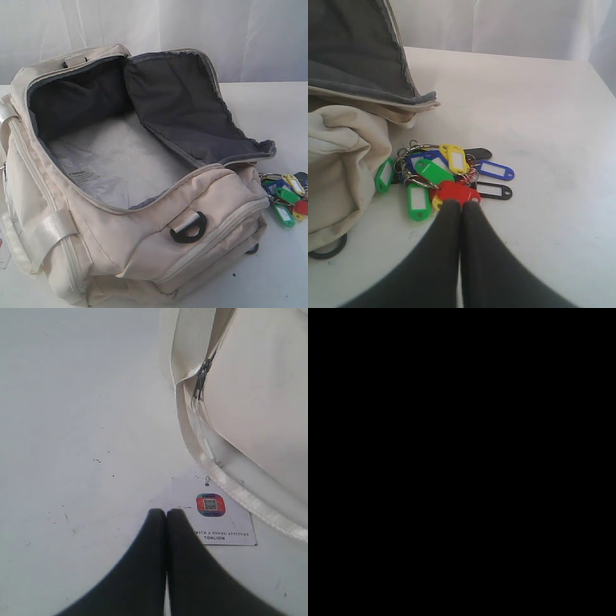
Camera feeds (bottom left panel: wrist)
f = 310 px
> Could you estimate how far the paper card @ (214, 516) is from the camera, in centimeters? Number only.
28.0
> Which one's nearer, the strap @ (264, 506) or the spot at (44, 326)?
strap @ (264, 506)
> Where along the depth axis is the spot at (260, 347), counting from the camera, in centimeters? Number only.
24.3
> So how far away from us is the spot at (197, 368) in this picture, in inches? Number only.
12.2
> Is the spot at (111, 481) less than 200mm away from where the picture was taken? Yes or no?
No
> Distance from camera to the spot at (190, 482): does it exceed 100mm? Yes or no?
Yes
